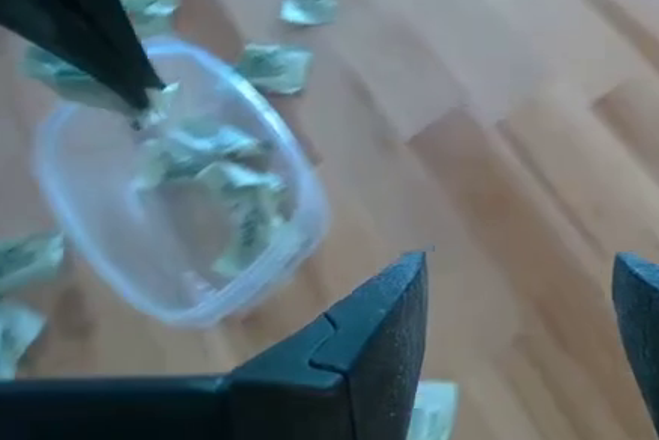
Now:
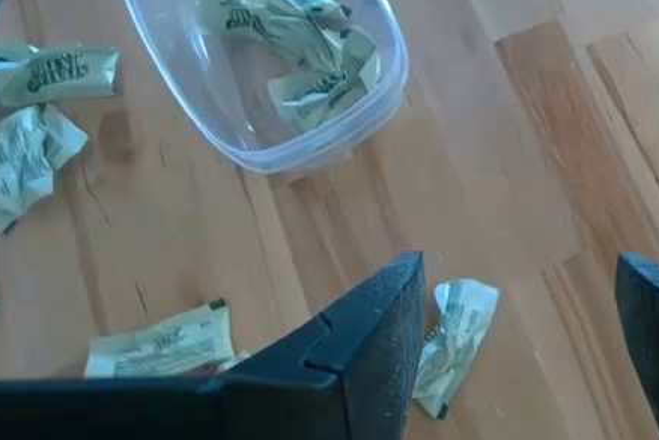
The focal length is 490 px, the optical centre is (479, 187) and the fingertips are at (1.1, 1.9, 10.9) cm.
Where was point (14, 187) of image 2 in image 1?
out of view
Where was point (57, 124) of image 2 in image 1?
[13, 315]
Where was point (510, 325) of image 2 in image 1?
[473, 420]
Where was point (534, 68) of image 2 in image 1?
[449, 158]
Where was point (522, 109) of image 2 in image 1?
[446, 200]
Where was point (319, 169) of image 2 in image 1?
[266, 300]
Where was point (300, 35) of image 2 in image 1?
[225, 178]
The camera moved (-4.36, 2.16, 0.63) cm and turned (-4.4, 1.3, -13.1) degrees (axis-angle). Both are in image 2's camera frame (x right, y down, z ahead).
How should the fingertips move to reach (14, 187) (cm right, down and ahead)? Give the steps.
Match in image 1: out of view, so can't triangulate
Estimated depth: about 22.9 cm
Right of the camera: about -22.0 cm
Down from the camera: about 0.0 cm
Offset = (right, down, depth) - fingertips = (-22.0, 0.0, 22.9) - (1.1, 1.9, 10.9) = (-23.1, -1.9, 12.0) cm
Between the fingers? no
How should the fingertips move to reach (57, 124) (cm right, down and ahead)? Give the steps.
Match in image 1: (13, 315)
Lens distortion: small
With the camera's turn undone = (13, 315) rotated by (4.4, -1.3, 13.1) degrees = (-17, 167)
Parallax in x = -17 - 57 = -74 px
Pixels from centre = -17 - 479 = -496 px
Depth = (focal length * move right - pixels from centre * move ahead) / parallax = (490 * (-4.36) - (-496) * 0.63) / (-74) = (-2136.4 - (-312.48)) / (-74) = -1823.92 / (-74) = 24.6 cm
Right of the camera: about -21.5 cm
Down from the camera: about -3.2 cm
Offset = (right, down, depth) - fingertips = (-21.5, -3.2, 24.6) - (1.1, 1.9, 10.9) = (-22.6, -5.1, 13.7) cm
Between the fingers? no
